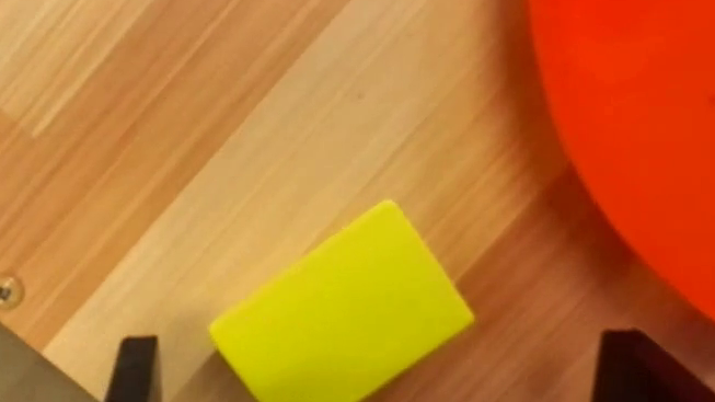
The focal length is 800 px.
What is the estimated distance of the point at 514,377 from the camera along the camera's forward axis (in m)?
0.19

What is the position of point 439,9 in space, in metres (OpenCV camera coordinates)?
(0.017, -0.041, 0.181)

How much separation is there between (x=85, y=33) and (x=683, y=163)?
132mm

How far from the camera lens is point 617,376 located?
0.16m

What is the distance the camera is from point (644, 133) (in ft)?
0.61

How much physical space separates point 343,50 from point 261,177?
0.03 metres

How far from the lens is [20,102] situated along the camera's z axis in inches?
6.54

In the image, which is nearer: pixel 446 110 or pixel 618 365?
pixel 618 365

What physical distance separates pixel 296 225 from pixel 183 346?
0.04 meters

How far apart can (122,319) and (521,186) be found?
0.310 feet

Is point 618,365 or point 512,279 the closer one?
point 618,365

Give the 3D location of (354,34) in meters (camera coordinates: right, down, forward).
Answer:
(-0.001, -0.036, 0.179)

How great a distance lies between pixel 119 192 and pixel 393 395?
3.09 inches

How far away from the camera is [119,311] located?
0.570 ft

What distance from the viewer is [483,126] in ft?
0.61

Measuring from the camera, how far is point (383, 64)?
0.18 meters

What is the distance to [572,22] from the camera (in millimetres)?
181

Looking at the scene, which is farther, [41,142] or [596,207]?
[596,207]

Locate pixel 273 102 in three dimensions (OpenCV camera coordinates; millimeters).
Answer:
(-19, -21, 177)

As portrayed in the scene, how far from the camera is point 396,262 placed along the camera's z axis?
0.15m

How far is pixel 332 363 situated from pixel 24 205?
75 mm
